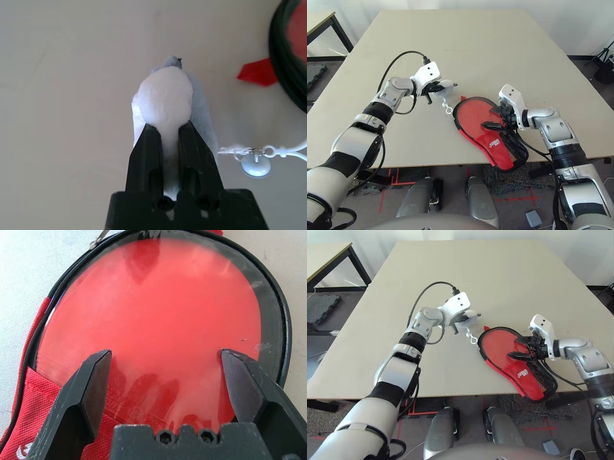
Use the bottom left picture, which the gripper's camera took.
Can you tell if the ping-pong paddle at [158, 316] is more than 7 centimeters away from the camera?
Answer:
Yes.
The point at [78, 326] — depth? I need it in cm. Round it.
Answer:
Around 15 centimeters.
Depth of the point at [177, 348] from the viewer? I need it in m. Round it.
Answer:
Around 0.14 meters.
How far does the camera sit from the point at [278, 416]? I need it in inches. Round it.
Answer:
Around 3 inches.
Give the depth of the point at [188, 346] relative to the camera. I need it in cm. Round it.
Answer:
Around 14 centimeters.
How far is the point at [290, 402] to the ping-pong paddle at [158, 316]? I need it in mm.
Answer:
Around 99 millimeters.
